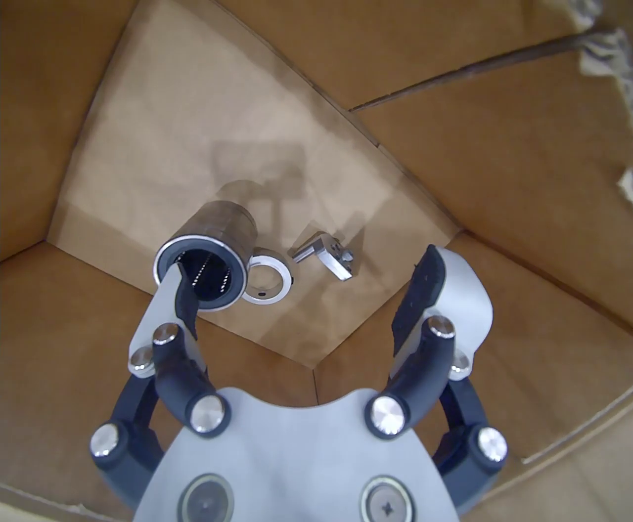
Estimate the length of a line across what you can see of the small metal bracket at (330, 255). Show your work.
Real size ≈ 4.3 cm
Endpoints: (302, 244), (351, 263)
Size in pixels = sqrt((351 - 302)^2 + (263 - 244)^2) = 53 px
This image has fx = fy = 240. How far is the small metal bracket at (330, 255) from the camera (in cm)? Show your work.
Distance from the camera = focal length * real size / size in pixels = 240 * 4.3 / 53 = 19.5 cm
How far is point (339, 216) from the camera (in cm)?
19.5
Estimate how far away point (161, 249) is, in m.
0.124
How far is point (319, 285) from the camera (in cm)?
22.3
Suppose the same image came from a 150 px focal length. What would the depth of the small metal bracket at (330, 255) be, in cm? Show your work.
Distance from the camera = focal length * real size / size in pixels = 150 * 4.3 / 53 = 12.2 cm
